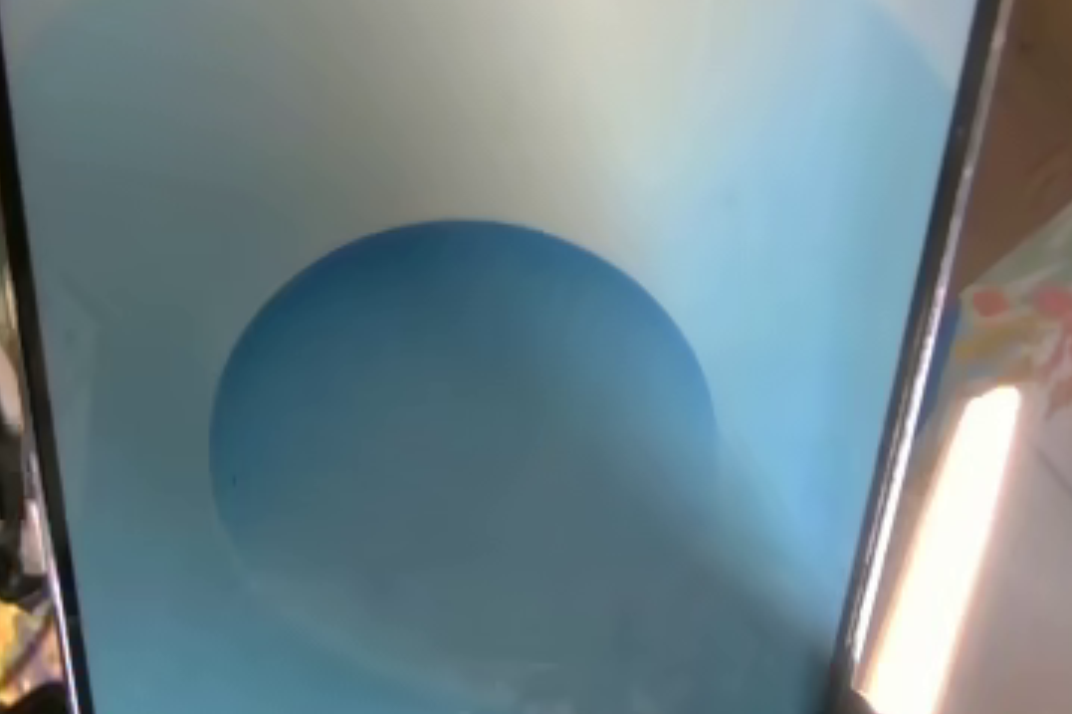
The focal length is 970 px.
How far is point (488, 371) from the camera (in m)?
0.076
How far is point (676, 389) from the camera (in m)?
0.076
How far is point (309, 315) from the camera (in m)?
0.074
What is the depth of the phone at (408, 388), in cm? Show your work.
Physical size ≈ 6.9 cm
Edge pixels: (31, 388), (915, 388)
Size in the image = 915 - 31 = 884 px
Distance from the camera = focal length × physical size / size in the image = 970 × 6.9 / 884 = 7.6 cm
